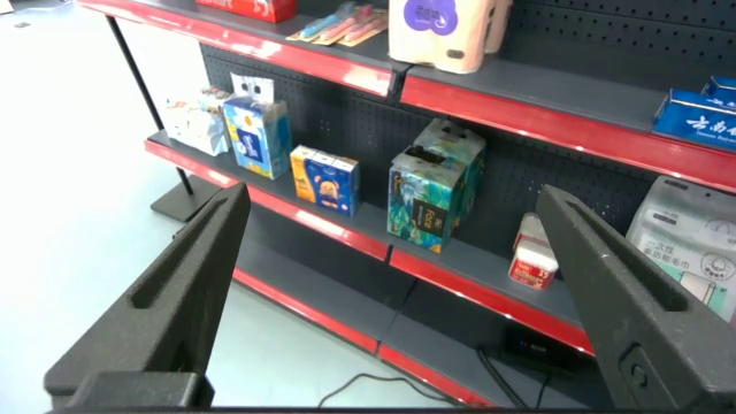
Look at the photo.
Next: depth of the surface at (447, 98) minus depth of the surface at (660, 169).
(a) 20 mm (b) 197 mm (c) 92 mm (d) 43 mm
(c)

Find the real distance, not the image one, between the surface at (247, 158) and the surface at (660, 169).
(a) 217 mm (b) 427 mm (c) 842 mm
(c)

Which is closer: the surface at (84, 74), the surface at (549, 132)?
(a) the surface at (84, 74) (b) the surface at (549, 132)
(b)

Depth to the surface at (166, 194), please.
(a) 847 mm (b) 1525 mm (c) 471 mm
(b)

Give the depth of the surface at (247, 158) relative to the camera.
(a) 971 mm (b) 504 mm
(a)

